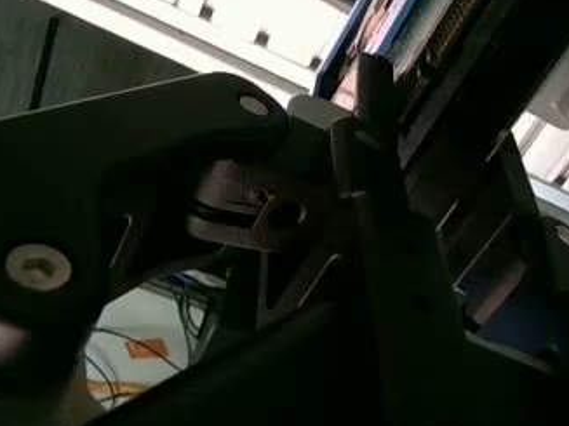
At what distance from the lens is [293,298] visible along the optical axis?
0.360 ft

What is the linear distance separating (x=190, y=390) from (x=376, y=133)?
6.3 centimetres

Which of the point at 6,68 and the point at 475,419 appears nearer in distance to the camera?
the point at 475,419

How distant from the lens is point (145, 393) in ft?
0.234

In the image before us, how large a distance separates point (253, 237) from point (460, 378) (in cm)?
4.7

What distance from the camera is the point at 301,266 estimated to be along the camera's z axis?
4.39 inches

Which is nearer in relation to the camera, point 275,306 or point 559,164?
point 275,306

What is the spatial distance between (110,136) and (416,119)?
0.223ft

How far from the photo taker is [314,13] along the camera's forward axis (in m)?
0.446

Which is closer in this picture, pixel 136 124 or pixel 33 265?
pixel 33 265

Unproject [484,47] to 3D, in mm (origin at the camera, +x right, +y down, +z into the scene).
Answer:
(38, -32, 127)

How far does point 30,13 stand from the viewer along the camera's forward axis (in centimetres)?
135.9

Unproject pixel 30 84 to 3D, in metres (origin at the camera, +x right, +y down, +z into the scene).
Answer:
(-0.504, -0.260, 1.445)

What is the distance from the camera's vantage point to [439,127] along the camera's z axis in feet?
0.447

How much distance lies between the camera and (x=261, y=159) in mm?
109

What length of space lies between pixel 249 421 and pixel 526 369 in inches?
1.57

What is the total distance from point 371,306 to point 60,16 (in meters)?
1.394

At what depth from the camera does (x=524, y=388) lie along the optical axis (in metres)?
0.086

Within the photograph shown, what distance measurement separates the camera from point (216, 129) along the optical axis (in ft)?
0.339

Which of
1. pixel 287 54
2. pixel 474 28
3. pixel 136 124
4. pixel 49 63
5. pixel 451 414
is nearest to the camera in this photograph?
pixel 451 414

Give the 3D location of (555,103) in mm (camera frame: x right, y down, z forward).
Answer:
(181, -73, 439)

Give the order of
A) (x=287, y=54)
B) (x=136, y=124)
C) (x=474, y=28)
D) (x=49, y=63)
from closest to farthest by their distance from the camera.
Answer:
(x=136, y=124)
(x=474, y=28)
(x=287, y=54)
(x=49, y=63)
